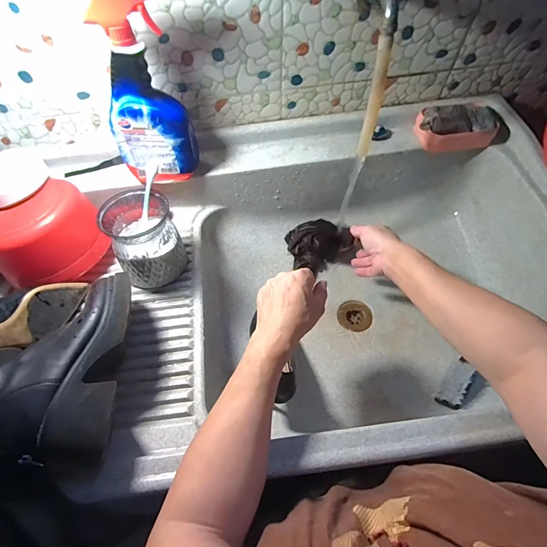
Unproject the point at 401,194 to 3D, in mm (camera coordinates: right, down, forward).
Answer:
(258, -160, 705)

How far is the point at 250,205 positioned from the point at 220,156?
4.23 inches

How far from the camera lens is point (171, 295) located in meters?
0.530

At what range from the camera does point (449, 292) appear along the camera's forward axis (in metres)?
0.419

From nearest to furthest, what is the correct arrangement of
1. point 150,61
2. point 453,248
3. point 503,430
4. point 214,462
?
point 214,462 → point 503,430 → point 150,61 → point 453,248

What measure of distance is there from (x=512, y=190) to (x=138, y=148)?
62.2 cm

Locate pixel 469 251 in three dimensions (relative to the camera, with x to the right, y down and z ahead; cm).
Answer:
(38.6, -4.3, 69.8)

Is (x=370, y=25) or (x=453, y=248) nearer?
(x=370, y=25)

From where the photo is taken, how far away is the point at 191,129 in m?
0.543

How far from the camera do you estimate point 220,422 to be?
1.103 feet

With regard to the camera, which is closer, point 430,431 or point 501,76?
point 430,431

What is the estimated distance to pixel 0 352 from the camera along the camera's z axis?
373 millimetres

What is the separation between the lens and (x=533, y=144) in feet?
1.930

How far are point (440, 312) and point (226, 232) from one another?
0.425 meters

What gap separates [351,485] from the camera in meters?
0.378

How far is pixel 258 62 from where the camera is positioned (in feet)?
1.761

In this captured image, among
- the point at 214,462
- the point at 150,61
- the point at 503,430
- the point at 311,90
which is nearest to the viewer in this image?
the point at 214,462

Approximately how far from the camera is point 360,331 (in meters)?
0.660

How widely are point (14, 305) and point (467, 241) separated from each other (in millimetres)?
779

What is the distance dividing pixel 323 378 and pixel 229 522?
33.1 cm

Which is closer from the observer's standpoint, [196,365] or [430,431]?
[430,431]

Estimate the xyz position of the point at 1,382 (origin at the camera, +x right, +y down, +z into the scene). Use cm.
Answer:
(-28.0, 11.2, 33.5)

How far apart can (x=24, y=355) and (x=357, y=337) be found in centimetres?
52.2
